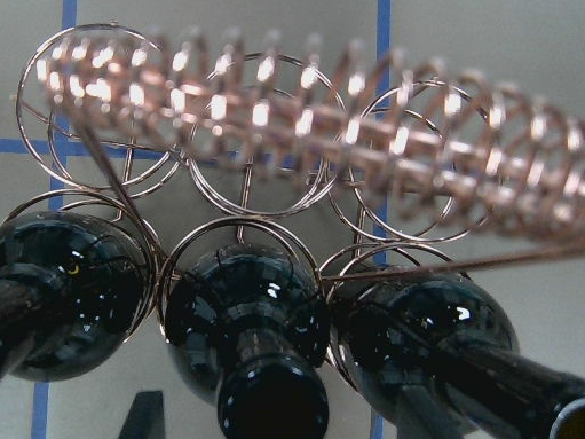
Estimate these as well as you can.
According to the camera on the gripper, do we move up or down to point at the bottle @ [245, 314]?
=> up
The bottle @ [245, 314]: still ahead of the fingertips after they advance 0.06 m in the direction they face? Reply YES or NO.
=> NO
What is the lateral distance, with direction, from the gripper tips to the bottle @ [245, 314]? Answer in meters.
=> 0.010 m to the left
